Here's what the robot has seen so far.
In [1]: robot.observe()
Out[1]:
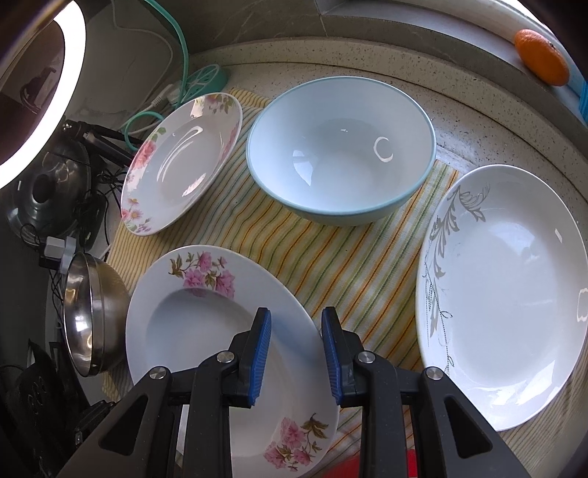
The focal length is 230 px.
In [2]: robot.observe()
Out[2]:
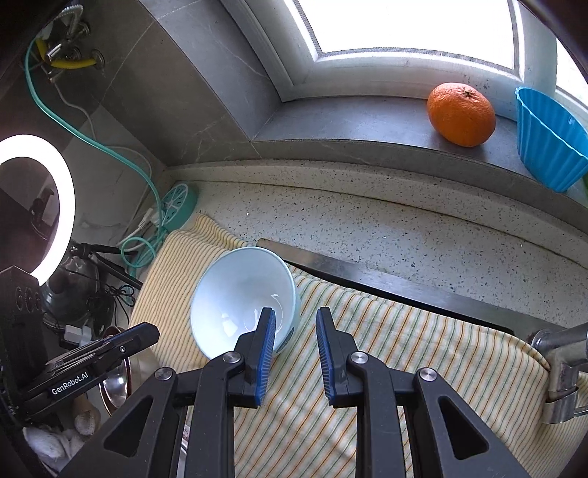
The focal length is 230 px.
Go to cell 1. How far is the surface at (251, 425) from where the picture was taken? about 131 mm
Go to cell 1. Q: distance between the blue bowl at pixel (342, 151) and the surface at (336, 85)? about 50 mm
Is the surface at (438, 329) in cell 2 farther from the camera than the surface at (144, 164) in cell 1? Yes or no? no
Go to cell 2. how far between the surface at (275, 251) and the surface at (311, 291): about 98 mm
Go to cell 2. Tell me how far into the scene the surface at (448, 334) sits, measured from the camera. about 159 mm
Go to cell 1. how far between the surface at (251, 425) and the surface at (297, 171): about 181 mm
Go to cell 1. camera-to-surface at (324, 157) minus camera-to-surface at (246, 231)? about -31 mm
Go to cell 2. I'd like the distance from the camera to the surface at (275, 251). about 305 mm
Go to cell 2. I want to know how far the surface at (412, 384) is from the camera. about 62 mm
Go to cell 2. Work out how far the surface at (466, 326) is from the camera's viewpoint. about 158 mm
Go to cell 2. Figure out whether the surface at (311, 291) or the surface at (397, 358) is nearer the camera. the surface at (397, 358)
